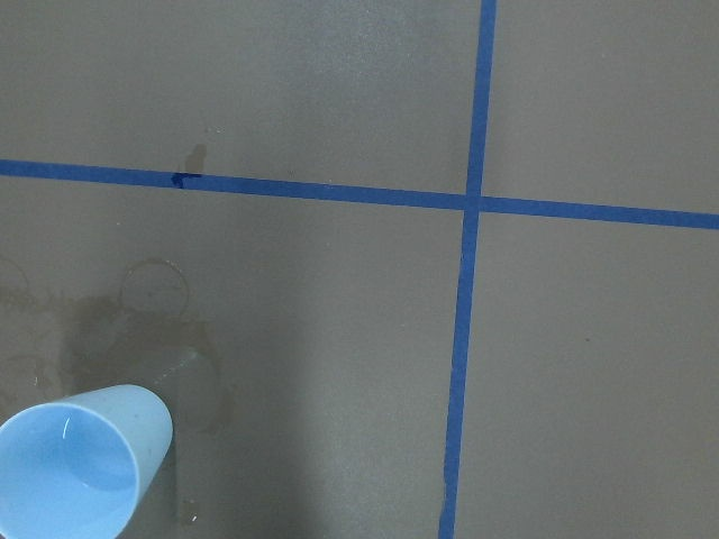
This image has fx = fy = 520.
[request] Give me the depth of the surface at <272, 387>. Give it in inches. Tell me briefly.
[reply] The distance between the lens and the surface at <272, 387> is 13.1 in.
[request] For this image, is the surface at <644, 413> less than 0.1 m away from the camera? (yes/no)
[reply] no
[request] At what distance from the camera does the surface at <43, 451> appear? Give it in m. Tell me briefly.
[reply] From the lens, the surface at <43, 451> is about 0.294 m away.
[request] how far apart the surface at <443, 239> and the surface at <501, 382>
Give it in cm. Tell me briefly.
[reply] The estimated distance from the surface at <501, 382> to the surface at <443, 239> is 10.1 cm.
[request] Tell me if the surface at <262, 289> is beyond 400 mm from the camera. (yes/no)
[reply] no
